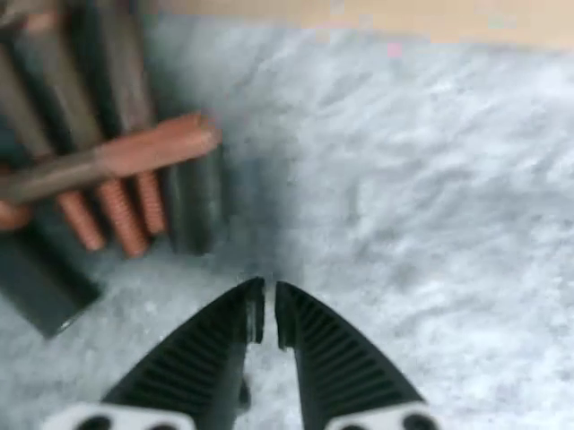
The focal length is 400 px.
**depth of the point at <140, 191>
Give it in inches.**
4.7 in

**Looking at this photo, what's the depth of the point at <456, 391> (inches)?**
5.3 in

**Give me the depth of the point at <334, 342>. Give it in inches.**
3.9 in

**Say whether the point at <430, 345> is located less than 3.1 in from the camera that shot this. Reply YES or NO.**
NO

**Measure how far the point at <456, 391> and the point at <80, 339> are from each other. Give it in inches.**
5.0 in

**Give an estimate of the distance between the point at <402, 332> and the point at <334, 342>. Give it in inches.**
1.6 in

